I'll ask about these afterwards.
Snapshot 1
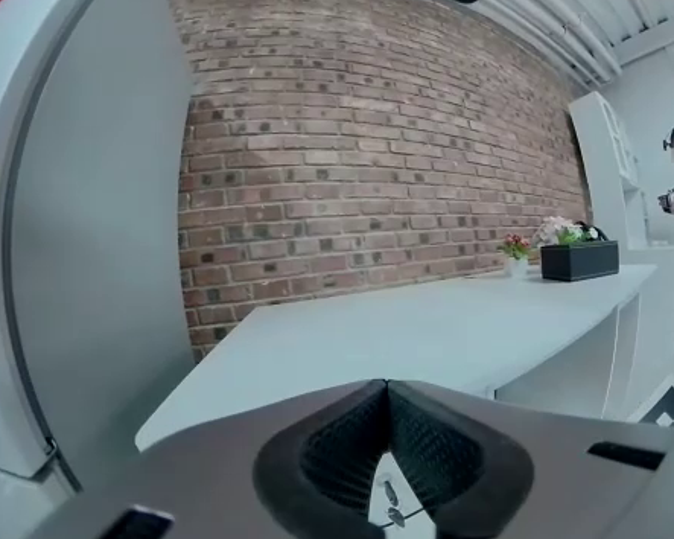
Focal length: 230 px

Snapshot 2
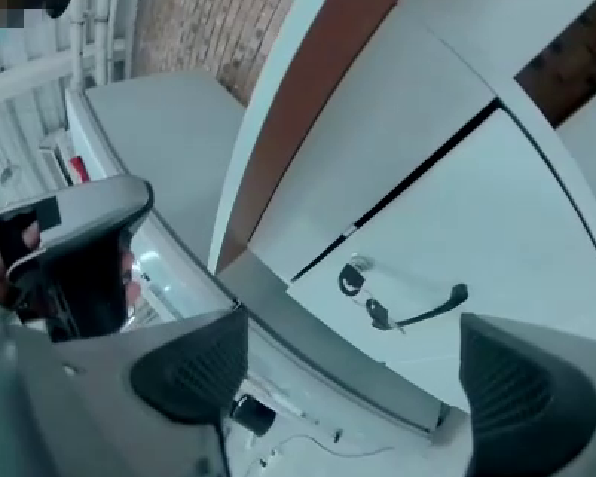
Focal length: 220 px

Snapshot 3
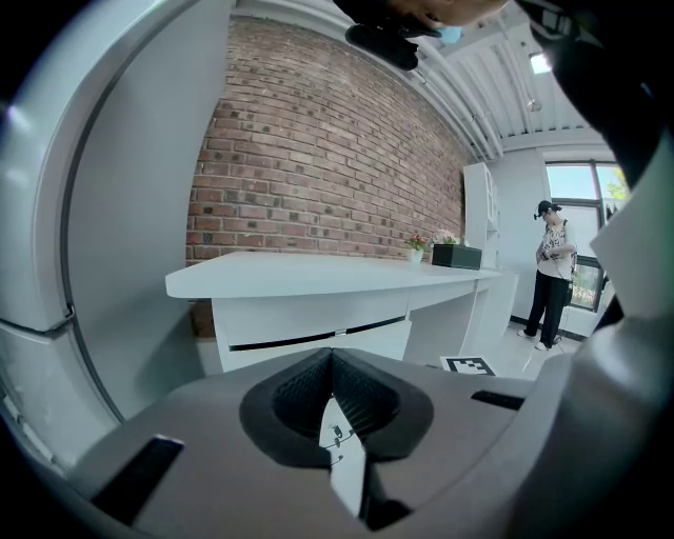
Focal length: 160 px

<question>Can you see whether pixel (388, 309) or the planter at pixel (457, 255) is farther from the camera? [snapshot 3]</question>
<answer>the planter at pixel (457, 255)</answer>
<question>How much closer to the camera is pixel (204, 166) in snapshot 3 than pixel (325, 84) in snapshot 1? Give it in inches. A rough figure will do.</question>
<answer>10 in</answer>
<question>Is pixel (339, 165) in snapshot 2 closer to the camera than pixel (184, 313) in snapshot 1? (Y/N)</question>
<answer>Y</answer>
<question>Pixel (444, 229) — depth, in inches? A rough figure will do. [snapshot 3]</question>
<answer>55 in</answer>
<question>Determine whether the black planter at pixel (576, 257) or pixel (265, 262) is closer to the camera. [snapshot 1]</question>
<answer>the black planter at pixel (576, 257)</answer>
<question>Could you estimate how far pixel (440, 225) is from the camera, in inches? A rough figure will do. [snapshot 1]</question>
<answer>33 in</answer>
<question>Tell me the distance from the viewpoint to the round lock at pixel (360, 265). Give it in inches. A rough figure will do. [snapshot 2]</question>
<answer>8 in</answer>
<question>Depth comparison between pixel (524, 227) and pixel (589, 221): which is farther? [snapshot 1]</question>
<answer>pixel (589, 221)</answer>
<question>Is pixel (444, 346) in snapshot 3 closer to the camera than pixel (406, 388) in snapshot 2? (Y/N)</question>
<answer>N</answer>
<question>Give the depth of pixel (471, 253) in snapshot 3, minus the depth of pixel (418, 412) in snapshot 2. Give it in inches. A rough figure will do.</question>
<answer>4 in</answer>
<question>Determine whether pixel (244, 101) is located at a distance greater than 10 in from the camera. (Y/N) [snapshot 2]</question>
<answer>Y</answer>
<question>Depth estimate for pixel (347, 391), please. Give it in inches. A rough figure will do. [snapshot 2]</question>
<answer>19 in</answer>
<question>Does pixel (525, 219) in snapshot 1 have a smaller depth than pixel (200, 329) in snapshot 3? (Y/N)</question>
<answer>N</answer>
